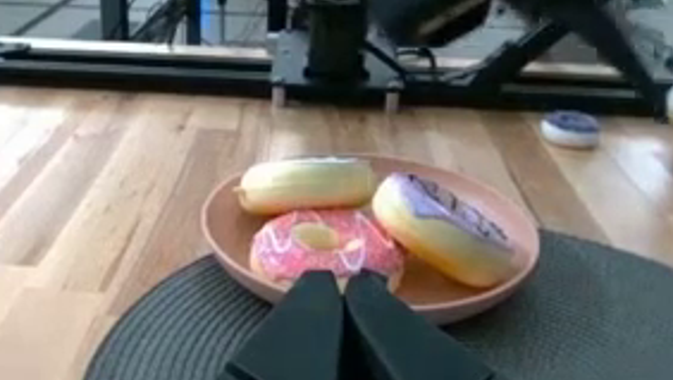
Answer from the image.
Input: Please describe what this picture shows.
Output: The picture shows a robot gripper positioned over a plate of toy-like donuts that rests on a round woven placemat on a wooden surface, with black equipment in the background.
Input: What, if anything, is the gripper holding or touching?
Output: Possibly touching the pink-frosted donut
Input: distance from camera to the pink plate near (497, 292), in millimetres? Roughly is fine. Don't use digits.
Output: Three hundred ninety-five millimetres
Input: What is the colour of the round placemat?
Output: The round placemat is dark grey.
